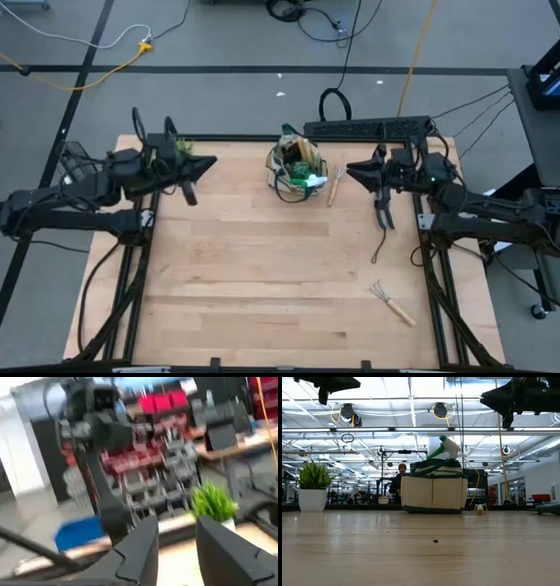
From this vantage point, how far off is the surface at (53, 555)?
Depth: 0.72 meters.
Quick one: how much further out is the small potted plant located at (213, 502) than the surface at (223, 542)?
0.53 meters farther.
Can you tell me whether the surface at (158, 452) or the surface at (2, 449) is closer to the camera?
It's the surface at (158, 452).
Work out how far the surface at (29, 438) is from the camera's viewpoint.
Roughly 4.89 meters from the viewpoint.
